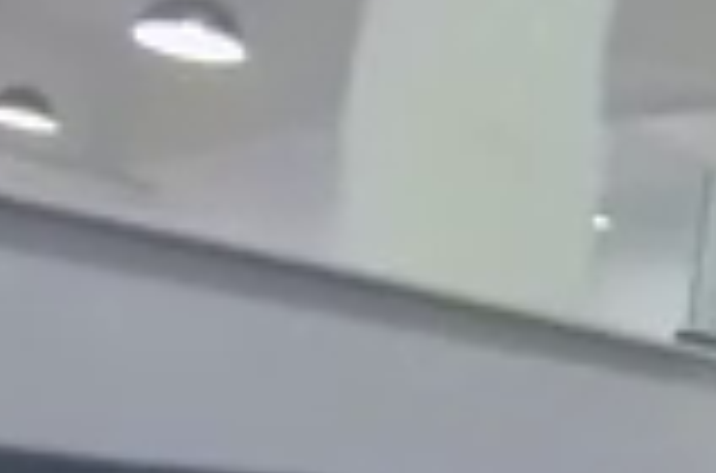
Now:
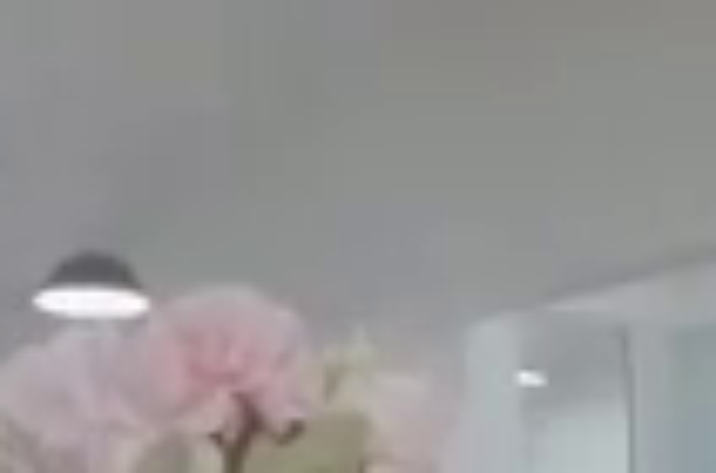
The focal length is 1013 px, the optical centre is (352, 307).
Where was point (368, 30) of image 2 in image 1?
out of view
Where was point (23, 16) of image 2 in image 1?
out of view
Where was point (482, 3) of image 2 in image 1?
out of view
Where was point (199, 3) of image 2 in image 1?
out of view
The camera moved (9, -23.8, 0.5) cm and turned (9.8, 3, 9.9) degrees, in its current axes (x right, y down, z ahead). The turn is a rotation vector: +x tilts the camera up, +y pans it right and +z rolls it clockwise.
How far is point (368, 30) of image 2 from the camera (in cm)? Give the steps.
Match in image 1: out of view, so can't triangulate
Estimated depth ~ 472.6 cm
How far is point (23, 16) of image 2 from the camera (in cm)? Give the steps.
Match in image 1: out of view, so can't triangulate
Estimated depth ~ 451.1 cm
